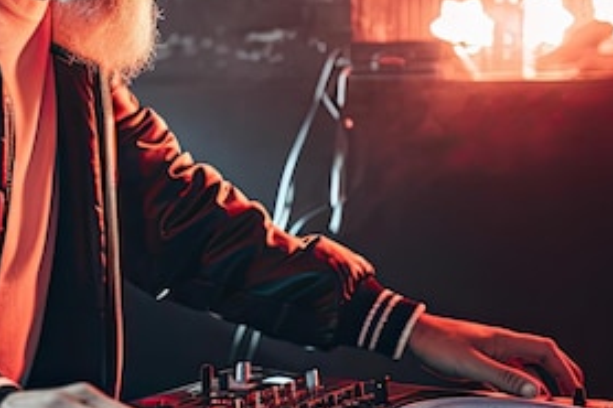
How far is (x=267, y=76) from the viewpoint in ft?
10.1

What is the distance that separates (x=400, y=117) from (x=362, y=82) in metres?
0.10

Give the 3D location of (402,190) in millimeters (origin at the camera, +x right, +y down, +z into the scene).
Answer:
(177, -26, 2378)

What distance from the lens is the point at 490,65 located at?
2827 millimetres

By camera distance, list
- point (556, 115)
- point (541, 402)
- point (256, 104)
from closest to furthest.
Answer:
point (541, 402)
point (556, 115)
point (256, 104)

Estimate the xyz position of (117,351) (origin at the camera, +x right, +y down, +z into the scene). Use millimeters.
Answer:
(-252, 198, 1673)

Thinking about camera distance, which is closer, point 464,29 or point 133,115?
point 133,115

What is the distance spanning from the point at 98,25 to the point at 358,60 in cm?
86

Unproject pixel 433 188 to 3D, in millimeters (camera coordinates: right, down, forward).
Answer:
(232, -30, 2358)

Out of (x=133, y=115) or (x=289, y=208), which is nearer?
(x=133, y=115)

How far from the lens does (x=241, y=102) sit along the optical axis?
2.77 metres

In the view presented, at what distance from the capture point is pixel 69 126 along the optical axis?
1647 mm

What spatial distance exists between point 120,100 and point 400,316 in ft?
1.71

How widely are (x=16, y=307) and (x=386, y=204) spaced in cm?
100

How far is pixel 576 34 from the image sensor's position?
98.9 inches

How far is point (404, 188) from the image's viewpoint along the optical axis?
2.38 m

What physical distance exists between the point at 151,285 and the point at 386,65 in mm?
777

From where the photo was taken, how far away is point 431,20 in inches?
133

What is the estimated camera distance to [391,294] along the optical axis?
1769 mm

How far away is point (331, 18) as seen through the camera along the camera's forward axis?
3.07 m

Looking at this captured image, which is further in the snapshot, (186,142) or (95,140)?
(186,142)

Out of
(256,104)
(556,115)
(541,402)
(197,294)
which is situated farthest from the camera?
(256,104)

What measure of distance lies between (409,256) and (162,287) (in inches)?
26.4
